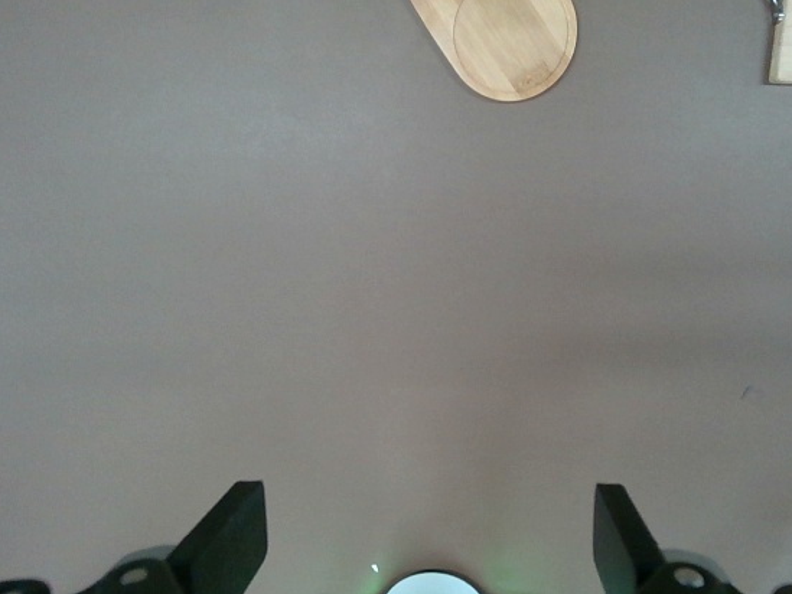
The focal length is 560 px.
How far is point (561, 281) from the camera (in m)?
0.647
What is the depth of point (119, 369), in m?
0.681
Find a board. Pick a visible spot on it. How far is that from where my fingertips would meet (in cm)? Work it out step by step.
Where the fingertips would meet: at (429, 515), depth ≈ 16.4 cm
Board: at (496, 10), depth ≈ 57.6 cm
Forward = object depth − fingertip depth = 57.6 − 16.4 = 41.2 cm
Right of the fingertips ≈ 4.4 cm
Down from the fingertips ≈ -36.7 cm
Distance = √(forward² + right² + down²) = √(41.2² + 4.4² + (-36.7)²) = 55.4 cm
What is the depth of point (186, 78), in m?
0.606
